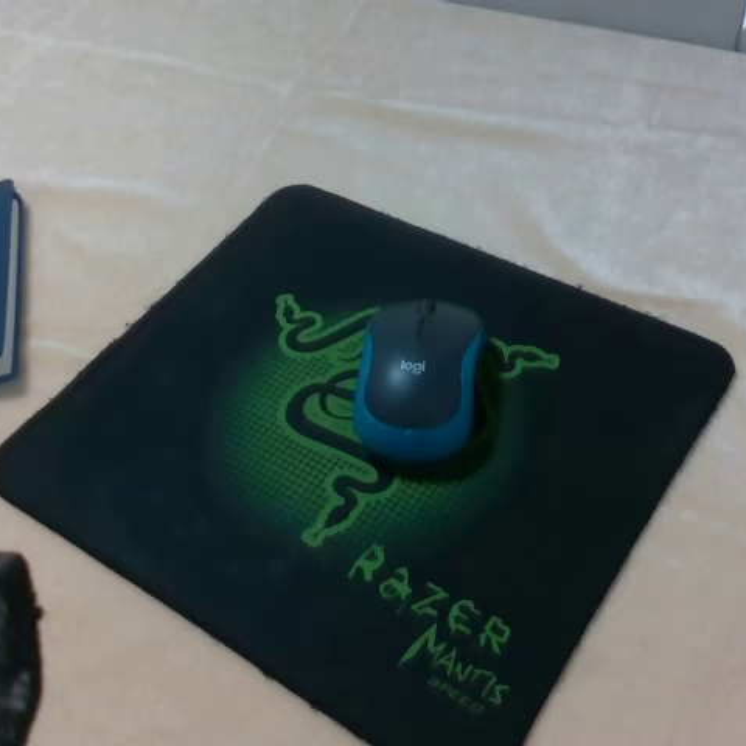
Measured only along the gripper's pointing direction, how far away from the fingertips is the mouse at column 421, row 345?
11.8 in from the fingertips.
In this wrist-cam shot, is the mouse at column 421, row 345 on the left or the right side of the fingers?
Pretty sure it's right.
